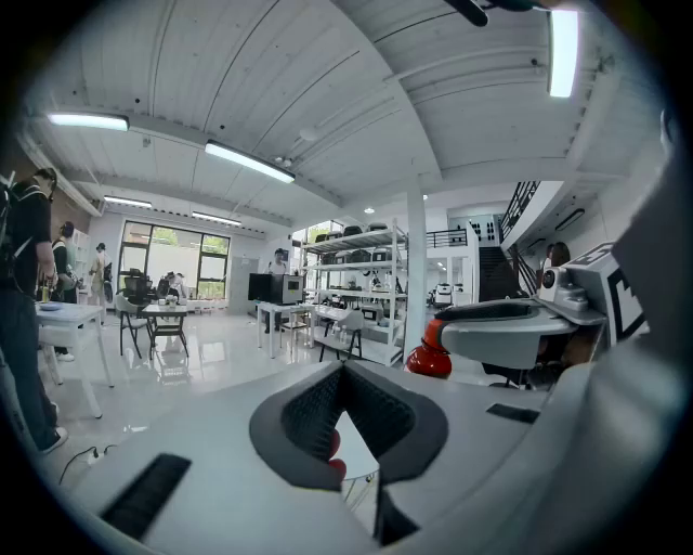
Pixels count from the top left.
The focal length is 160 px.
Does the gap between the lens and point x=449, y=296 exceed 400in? no
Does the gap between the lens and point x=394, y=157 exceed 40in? yes
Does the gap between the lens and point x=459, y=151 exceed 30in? yes
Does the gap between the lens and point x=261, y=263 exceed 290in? no
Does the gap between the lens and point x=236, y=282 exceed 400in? no
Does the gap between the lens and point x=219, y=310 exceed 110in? yes
